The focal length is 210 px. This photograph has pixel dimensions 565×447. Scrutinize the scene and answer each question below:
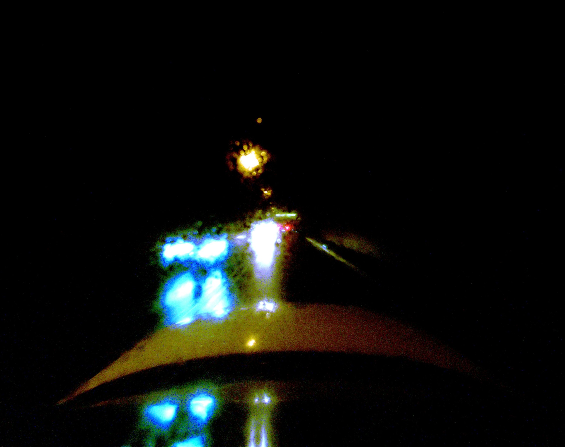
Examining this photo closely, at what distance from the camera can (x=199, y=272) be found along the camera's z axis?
9.49 m

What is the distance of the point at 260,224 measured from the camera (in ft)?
116

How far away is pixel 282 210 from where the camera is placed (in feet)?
253

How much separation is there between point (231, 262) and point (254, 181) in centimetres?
910

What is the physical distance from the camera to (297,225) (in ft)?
253

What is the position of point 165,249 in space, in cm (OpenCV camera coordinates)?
(-661, 145, 1154)

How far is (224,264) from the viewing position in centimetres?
980

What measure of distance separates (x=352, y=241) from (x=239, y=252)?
581cm

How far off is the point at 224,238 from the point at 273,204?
220ft

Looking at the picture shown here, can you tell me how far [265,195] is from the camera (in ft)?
80.2

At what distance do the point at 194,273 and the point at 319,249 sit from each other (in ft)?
22.0

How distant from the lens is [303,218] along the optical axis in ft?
253

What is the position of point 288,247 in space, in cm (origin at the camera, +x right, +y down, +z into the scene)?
(55, 901, 7701)

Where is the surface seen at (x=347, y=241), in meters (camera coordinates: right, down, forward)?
(3.54, 1.12, 12.22)

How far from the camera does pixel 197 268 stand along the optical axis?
31.2 feet

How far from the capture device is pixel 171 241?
1234 cm
